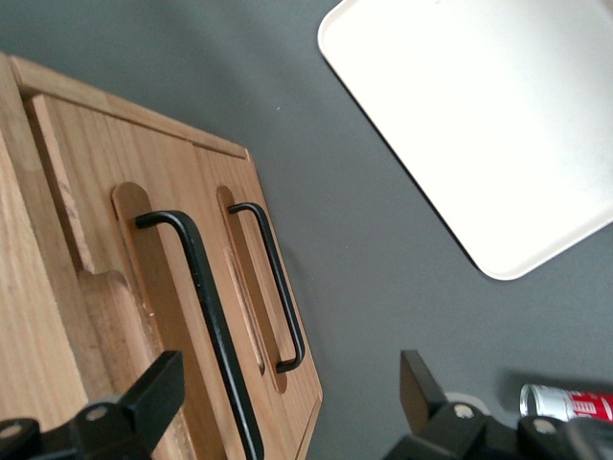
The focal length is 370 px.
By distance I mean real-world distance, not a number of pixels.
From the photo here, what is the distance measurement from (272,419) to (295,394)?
0.08 metres

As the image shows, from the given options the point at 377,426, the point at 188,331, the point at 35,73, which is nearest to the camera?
the point at 35,73

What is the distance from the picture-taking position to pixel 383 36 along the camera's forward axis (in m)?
0.44

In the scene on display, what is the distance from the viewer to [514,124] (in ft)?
1.38

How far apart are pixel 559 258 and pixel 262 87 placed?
0.41 m

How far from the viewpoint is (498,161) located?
427 millimetres

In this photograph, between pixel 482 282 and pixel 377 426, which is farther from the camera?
pixel 377 426

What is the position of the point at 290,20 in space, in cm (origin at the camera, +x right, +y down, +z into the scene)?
(-2.5, -26.2, 45.7)

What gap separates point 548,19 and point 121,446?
0.53 meters

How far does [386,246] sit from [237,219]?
196 mm

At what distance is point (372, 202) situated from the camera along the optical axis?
1.510ft

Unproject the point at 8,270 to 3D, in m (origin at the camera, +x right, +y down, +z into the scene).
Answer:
(-0.131, 0.017, 0.158)

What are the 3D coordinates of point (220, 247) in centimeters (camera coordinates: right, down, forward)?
(-7.8, 1.5, 31.9)

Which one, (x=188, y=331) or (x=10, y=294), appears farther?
(x=188, y=331)

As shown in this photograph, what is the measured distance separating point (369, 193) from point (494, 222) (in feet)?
0.50

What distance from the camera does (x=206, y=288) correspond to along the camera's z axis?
0.22 meters

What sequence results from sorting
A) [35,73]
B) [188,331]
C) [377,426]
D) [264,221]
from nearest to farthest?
1. [35,73]
2. [188,331]
3. [264,221]
4. [377,426]

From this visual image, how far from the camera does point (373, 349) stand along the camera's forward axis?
0.48m

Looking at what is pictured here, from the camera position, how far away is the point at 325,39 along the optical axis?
0.45 metres

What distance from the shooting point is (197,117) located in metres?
0.49

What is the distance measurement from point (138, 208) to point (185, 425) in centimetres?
12.6

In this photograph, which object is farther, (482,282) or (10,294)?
(482,282)

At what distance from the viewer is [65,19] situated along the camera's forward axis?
0.51m
